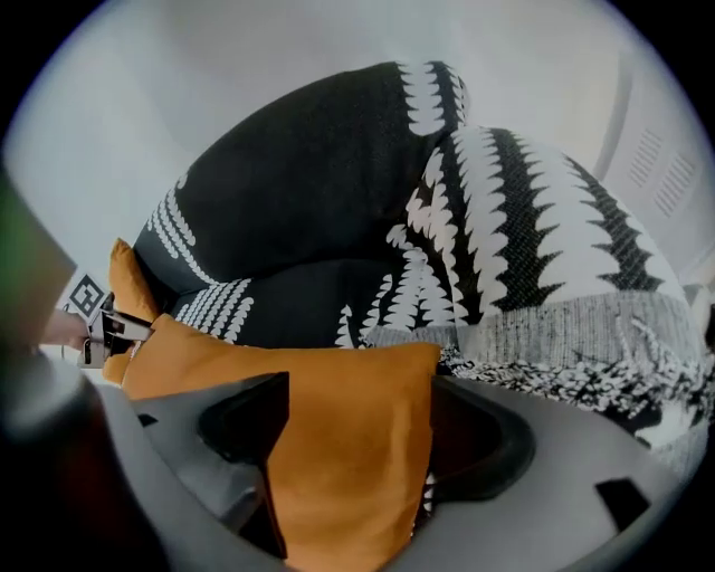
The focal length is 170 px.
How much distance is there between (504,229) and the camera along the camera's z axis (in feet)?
0.29

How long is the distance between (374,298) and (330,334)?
0.09 meters

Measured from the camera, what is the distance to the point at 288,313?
28.8 centimetres

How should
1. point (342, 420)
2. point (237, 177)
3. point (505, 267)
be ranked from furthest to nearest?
point (237, 177) > point (342, 420) > point (505, 267)

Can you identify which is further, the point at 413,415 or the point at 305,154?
the point at 305,154

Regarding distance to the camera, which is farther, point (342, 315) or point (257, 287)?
point (257, 287)

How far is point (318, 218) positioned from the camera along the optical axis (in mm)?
261

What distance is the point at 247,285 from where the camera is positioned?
385 mm

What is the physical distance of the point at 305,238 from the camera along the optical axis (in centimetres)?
29.2

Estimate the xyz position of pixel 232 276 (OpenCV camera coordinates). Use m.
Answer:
(-0.328, -0.046, 0.396)

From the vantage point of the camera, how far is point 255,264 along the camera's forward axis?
352 mm

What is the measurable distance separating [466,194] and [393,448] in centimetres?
21.2

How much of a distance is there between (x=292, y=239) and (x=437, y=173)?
255 millimetres

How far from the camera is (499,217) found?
91 mm

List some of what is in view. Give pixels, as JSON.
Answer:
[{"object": "cushion", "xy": [336, 446]}]

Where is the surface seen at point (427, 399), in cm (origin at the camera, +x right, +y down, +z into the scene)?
(5.4, 8.0, 11.1)

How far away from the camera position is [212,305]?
38.9cm

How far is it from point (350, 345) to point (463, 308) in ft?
0.47
